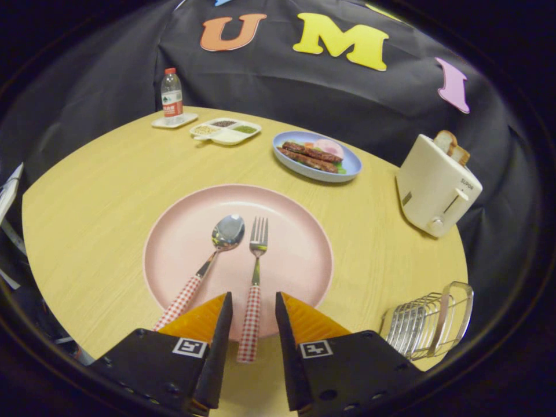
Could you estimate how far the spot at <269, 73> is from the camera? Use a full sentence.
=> In this image, the depth of the spot at <269, 73> is roughly 0.512 m.
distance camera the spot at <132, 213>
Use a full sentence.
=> The camera is separated from the spot at <132, 213> by 0.196 m.
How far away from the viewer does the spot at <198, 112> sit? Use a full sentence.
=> The camera is separated from the spot at <198, 112> by 0.538 m.
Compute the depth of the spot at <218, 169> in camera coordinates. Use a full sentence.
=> Looking through the camera, the spot at <218, 169> is about 0.308 m away.
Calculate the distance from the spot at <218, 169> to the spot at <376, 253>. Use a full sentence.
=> The 3D distance between the spot at <218, 169> and the spot at <376, 253> comes to 0.296 m.
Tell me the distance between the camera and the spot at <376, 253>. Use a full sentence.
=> The spot at <376, 253> has a depth from the camera of 0.232 m.
